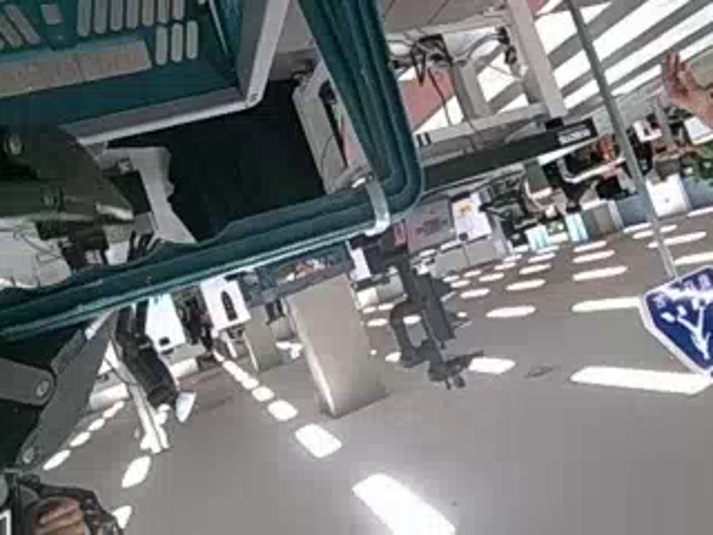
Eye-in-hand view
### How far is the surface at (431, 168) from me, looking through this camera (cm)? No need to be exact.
192

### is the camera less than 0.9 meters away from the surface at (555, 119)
No

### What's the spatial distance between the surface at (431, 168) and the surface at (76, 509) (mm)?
1575

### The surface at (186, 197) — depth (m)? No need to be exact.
2.74

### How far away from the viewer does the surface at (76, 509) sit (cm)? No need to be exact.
90

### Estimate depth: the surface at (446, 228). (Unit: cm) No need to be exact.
227

